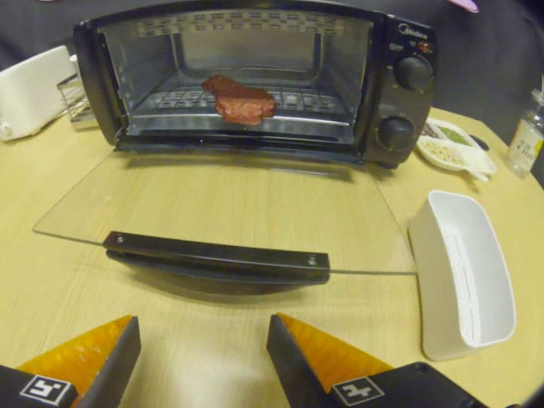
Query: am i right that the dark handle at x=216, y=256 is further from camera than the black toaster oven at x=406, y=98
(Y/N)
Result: N
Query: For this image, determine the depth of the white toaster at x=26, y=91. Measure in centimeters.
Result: 29.5 cm
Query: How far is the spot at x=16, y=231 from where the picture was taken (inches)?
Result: 7.6 in
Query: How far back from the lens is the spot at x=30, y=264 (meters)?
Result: 0.167 m
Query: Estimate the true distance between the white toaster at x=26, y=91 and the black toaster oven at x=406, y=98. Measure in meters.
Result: 0.564 m
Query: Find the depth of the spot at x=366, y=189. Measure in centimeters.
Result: 27.8 cm
